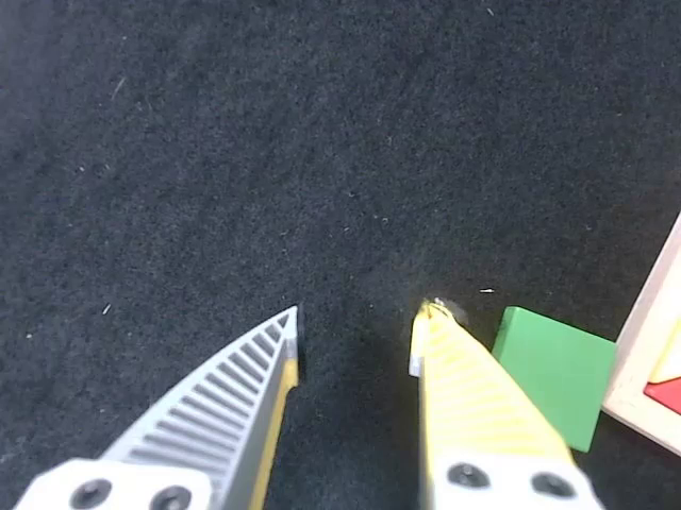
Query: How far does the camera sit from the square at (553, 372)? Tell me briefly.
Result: The square at (553, 372) sits about 148 mm away.
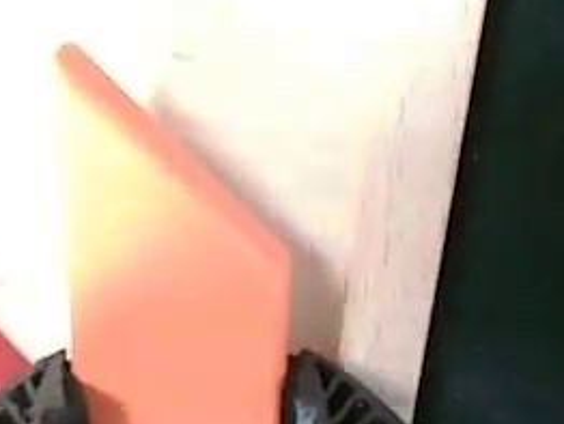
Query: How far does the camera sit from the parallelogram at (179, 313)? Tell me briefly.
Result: The parallelogram at (179, 313) sits about 120 mm away.
